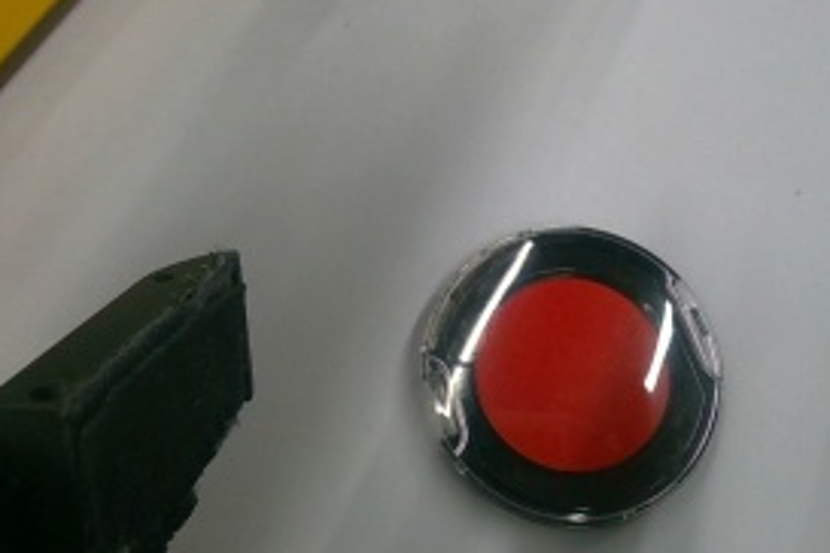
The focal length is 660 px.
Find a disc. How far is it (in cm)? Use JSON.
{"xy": [570, 375], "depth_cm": 13.9}
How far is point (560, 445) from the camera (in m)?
0.133
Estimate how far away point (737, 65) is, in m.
0.183
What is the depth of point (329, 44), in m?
0.180
